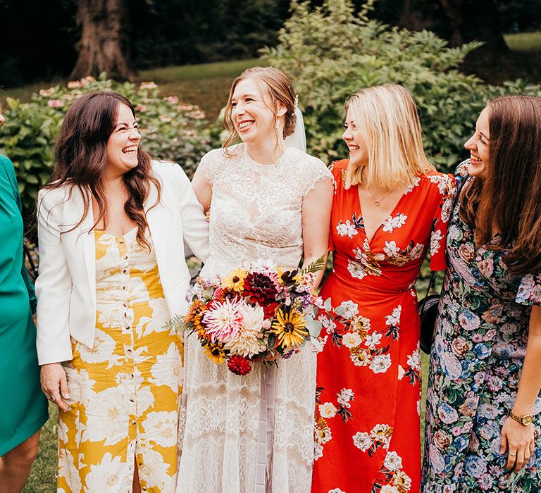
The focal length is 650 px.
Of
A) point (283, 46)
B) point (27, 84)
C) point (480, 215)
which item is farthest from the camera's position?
point (27, 84)

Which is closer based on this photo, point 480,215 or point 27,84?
point 480,215

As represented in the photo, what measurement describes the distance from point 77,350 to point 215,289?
0.77 metres

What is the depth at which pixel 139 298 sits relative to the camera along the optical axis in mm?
3152

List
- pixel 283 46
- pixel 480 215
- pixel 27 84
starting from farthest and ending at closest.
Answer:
1. pixel 27 84
2. pixel 283 46
3. pixel 480 215

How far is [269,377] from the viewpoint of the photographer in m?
3.27

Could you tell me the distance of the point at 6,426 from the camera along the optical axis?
3039 mm

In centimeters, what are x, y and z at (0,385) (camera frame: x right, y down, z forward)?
(-125, 64, 299)

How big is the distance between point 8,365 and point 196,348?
2.96 ft

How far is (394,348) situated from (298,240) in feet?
2.41

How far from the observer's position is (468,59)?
18.2 m

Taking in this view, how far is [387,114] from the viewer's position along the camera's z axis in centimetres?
316

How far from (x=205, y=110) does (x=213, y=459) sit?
47.1ft

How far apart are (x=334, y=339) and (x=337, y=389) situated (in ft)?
0.88

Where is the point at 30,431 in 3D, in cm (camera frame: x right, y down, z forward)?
(-117, 90, 316)

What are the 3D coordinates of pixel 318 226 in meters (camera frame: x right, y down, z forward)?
(0.25, -0.10, 3.34)

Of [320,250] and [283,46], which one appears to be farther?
[283,46]

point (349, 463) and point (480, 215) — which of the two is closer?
point (480, 215)

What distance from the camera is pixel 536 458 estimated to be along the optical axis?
2904mm

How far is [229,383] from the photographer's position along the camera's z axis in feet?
10.9

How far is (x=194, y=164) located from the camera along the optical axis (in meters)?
8.30

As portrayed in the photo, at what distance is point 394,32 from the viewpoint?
8.98 m

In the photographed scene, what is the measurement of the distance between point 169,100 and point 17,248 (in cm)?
645
